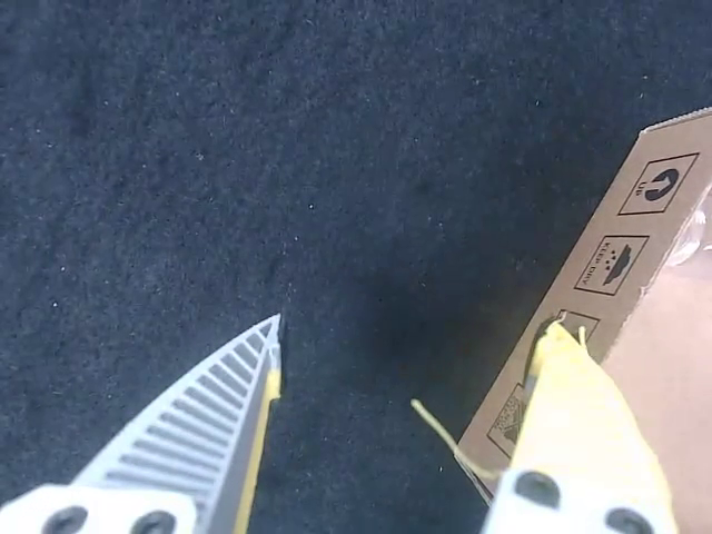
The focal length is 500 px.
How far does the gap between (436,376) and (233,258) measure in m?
0.09

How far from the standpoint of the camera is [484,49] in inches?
7.23

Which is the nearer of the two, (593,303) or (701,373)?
(593,303)

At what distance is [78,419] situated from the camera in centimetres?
17.4

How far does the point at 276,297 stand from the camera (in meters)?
0.18

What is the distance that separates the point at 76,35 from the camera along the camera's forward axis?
0.16 metres

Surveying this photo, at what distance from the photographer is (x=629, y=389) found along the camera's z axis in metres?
0.20

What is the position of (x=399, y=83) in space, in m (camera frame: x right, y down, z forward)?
(0.020, -0.062, 0.180)

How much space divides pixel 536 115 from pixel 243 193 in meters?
0.11

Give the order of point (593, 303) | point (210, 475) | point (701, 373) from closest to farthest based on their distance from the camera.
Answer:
point (210, 475)
point (593, 303)
point (701, 373)

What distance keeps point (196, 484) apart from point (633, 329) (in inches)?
7.26

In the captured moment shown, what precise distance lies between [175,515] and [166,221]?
11.8 cm

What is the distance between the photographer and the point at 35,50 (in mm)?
162

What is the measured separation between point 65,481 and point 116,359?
0.05 m

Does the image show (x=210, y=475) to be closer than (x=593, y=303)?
Yes

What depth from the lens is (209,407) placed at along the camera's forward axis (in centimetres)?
9.7

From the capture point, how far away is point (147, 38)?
0.545 feet

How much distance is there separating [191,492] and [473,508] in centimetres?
15.2

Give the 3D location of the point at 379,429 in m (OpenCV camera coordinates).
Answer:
(0.014, 0.064, 0.190)

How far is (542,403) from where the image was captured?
3.84 inches

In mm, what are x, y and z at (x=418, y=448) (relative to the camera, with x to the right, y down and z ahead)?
(29, 72, 192)

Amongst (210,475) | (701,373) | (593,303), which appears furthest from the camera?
(701,373)
